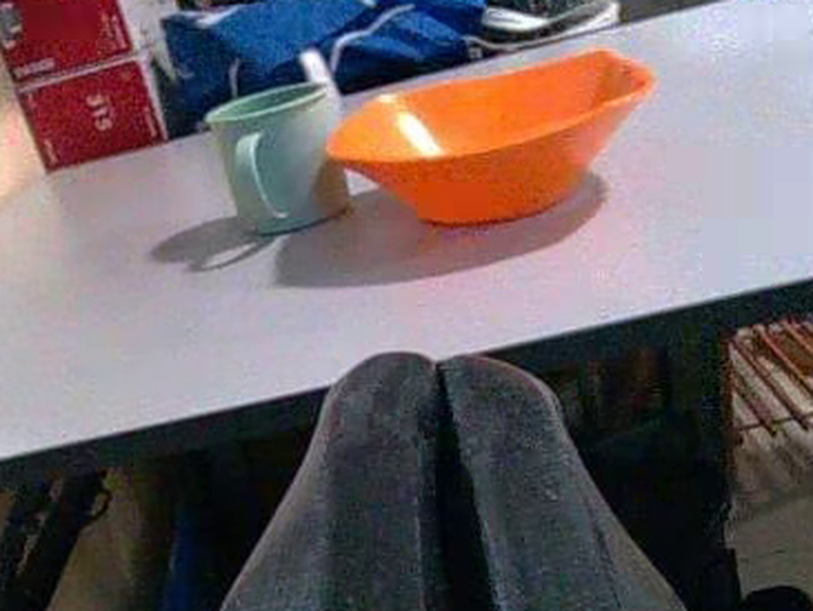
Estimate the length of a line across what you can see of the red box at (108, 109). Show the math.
True span: about 15.4 cm
Edge pixels: (32, 130), (157, 96)
Apparent span = sqrt((157 - 32)^2 + (130 - 96)^2) = 130 px
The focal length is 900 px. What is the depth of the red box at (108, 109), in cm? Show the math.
Depth = focal length * true span / apparent span = 900 * 15.4 / 130 = 106.6 cm
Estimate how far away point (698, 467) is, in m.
1.012
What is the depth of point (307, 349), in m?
0.412
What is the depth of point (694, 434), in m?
1.029
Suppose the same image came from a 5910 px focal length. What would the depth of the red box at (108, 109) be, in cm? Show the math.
Depth = focal length * true span / apparent span = 5910 * 15.4 / 130 = 700.1 cm
